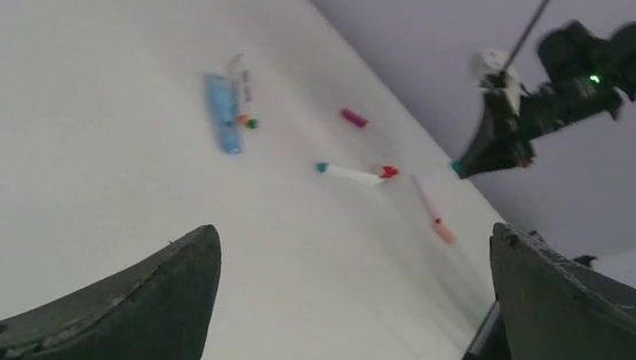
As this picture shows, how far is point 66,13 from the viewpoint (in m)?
0.52

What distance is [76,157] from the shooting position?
41.6 centimetres

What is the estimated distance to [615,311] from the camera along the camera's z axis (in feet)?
0.26

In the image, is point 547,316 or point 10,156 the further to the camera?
point 10,156

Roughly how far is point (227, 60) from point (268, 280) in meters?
0.31

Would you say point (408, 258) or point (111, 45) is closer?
point (111, 45)

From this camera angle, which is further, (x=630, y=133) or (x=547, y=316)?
(x=630, y=133)

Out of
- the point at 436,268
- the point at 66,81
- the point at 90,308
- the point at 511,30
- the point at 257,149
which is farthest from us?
the point at 511,30

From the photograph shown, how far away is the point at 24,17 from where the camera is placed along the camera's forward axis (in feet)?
1.57

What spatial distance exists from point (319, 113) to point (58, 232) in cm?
38.3

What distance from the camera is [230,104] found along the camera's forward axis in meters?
0.56

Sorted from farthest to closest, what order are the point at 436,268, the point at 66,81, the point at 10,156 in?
1. the point at 436,268
2. the point at 66,81
3. the point at 10,156

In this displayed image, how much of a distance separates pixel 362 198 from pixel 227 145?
18.3 cm

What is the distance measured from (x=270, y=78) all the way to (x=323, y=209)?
0.693 feet

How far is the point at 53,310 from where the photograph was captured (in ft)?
0.30

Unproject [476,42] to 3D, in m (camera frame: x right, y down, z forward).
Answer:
(0.270, -0.233, 0.812)

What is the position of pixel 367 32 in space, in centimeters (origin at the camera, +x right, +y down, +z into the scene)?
(9.5, -27.6, 91.1)

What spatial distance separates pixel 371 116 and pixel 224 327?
1.482ft

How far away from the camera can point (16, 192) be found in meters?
0.37

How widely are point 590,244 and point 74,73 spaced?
786mm

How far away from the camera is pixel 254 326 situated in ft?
1.34

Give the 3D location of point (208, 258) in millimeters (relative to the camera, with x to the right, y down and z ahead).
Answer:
(-30, 22, 141)

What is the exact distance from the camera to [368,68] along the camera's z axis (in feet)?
2.86
